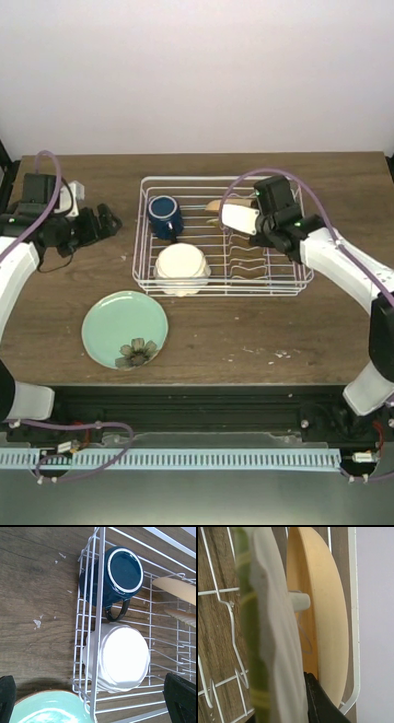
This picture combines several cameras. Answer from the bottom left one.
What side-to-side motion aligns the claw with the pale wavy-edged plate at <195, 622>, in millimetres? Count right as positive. 203
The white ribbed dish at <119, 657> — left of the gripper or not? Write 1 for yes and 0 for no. 0
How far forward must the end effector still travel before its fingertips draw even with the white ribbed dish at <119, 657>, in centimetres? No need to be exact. 16
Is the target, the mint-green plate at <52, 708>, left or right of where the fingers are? left
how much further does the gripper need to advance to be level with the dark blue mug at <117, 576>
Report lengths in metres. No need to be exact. 0.18
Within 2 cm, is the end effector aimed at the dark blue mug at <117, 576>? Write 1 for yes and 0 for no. 0
